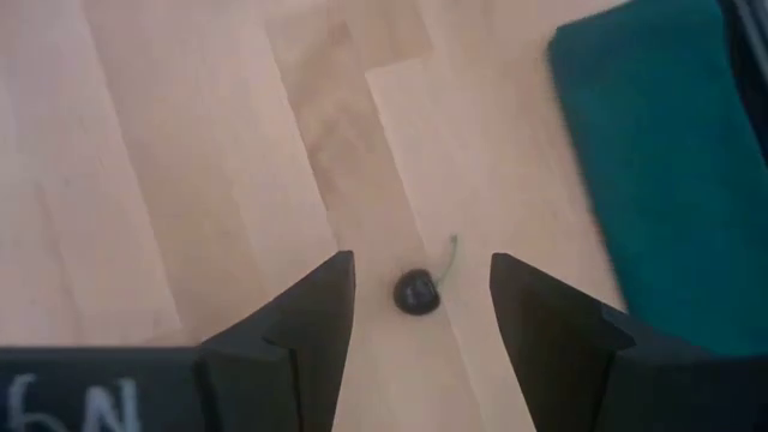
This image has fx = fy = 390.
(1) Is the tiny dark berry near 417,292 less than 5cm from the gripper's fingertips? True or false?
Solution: False
